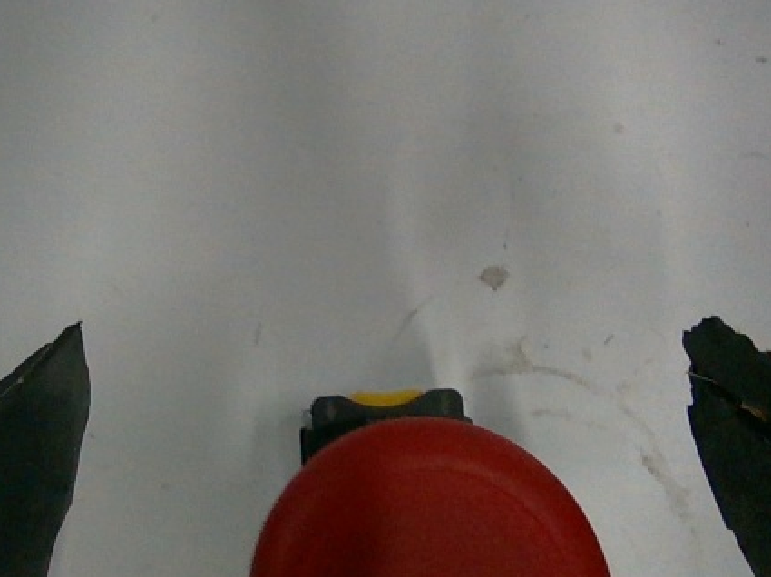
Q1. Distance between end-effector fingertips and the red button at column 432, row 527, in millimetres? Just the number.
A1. 28

